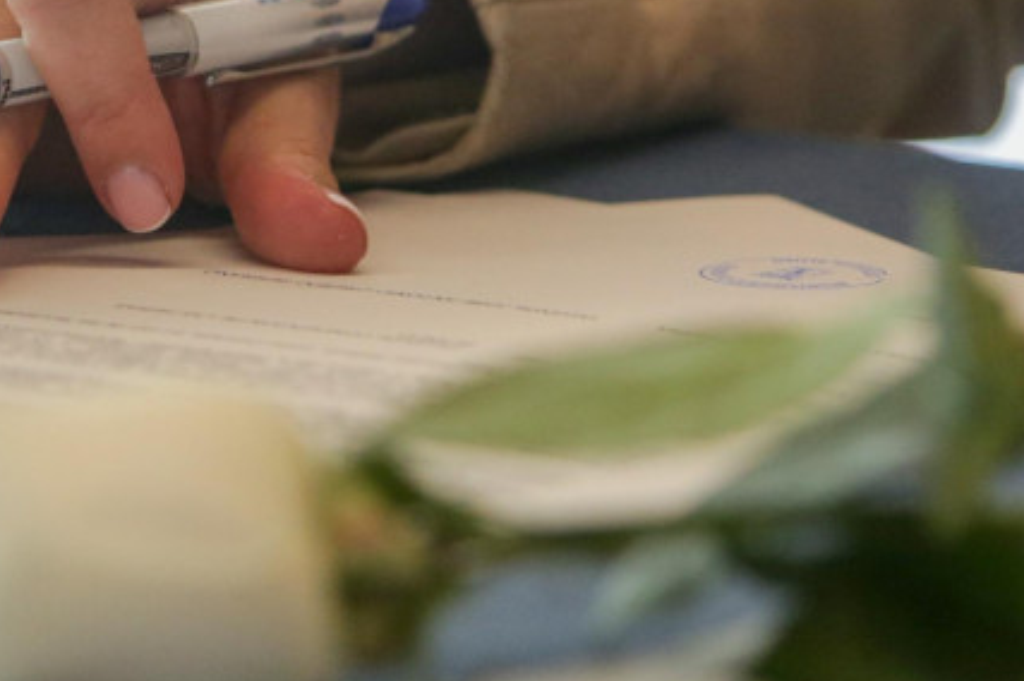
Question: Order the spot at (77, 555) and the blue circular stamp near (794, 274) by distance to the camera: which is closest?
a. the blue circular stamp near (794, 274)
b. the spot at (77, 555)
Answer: b. the spot at (77, 555)

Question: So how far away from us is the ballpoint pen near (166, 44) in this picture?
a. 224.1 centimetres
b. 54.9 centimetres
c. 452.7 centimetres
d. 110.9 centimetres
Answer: b. 54.9 centimetres

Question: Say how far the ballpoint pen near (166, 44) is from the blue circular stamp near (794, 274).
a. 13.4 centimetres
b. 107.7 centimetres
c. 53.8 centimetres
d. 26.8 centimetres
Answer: a. 13.4 centimetres

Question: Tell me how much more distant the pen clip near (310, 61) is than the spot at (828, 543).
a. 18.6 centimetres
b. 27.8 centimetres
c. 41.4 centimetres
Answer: b. 27.8 centimetres

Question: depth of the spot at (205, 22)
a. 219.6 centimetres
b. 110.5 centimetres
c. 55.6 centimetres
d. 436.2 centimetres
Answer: c. 55.6 centimetres

